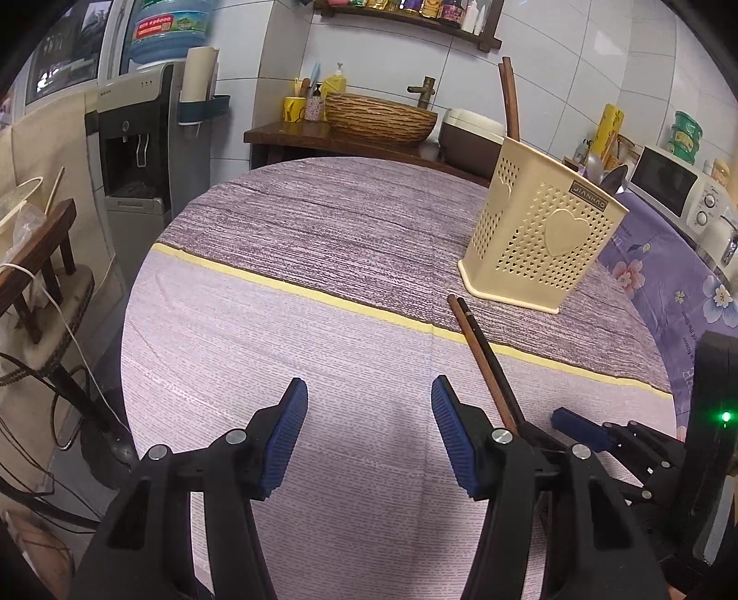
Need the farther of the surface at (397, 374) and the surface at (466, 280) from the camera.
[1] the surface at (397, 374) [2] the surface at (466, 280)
2
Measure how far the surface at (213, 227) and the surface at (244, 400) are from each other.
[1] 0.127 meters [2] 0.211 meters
2
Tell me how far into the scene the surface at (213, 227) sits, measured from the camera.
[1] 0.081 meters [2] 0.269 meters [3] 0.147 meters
2
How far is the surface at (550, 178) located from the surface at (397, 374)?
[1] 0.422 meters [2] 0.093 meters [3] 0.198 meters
3
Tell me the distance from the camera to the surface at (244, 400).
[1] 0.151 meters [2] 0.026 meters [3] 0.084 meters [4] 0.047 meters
1
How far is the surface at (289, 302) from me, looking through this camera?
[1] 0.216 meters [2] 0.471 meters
1
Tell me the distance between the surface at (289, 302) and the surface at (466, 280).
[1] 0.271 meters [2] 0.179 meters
2
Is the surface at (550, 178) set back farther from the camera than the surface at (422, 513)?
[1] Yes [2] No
1
